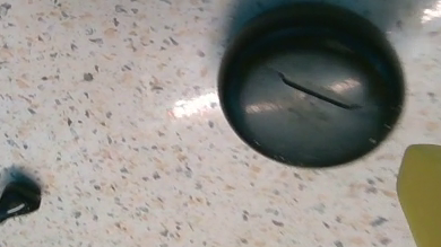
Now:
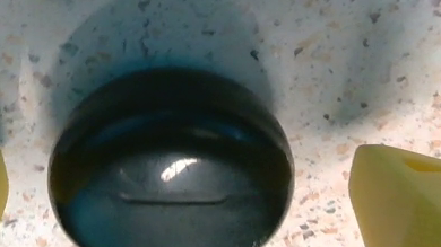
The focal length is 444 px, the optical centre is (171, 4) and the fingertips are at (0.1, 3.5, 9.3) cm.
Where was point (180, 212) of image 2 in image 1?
[319, 103]
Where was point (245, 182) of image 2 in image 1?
[373, 99]
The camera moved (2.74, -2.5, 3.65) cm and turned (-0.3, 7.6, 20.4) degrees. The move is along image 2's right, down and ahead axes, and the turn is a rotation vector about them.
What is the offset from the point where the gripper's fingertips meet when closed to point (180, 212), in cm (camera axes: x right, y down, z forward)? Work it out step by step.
Match in image 1: (319, 103)
Lens distortion: small
With the camera's turn undone = (319, 103) rotated by (0.3, -7.6, -20.4) degrees = (280, 51)
Shift in y = 51 - 212 = -161 px
Pixels from centre = 51 - 4 = 47 px
Depth = (focal length × move down - pixels from centre × move ahead) / shift = (444 × (-2.5) - 47 × 3.65) / (-161) = (-1110 - 171.55) / (-161) = -1281.55 / (-161) = 8.0 cm
Right of the camera = (x - centre x) × depth / focal length = (180 - 171) × 8.0 / 444 = 0.2 cm
Down from the camera = (y - centre y) × depth / focal length = (212 - 4) × 8.0 / 444 = 3.7 cm
From the fingertips = (right, down, depth) - fingertips = (0.2, 3.7, 8.0) - (0.1, 3.5, 9.3) = (0.1, 0.2, -1.3) cm
Would closing now pinch that exact spot? yes
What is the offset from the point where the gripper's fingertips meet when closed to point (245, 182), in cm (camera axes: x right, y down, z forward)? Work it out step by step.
Match in image 1: (373, 99)
Lens distortion: small
With the camera's turn undone = (373, 99) rotated by (0.3, -7.6, -20.4) degrees = (325, 29)
Shift in y = 29 - 182 = -153 px
Pixels from centre = 29 - 4 = 25 px
Depth = (focal length × move down - pixels from centre × move ahead) / shift = (444 × (-2.5) - 25 × 3.65) / (-153) = (-1110 - 91.25) / (-153) = -1201.25 / (-153) = 7.9 cm
Right of the camera = (x - centre x) × depth / focal length = (245 - 171) × 7.9 / 444 = 1.3 cm
Down from the camera = (y - centre y) × depth / focal length = (182 - 4) × 7.9 / 444 = 3.2 cm
From the fingertips = (right, down, depth) - fingertips = (1.3, 3.2, 7.9) - (0.1, 3.5, 9.3) = (1.2, -0.3, -1.4) cm
Would closing now pinch that exact spot? yes
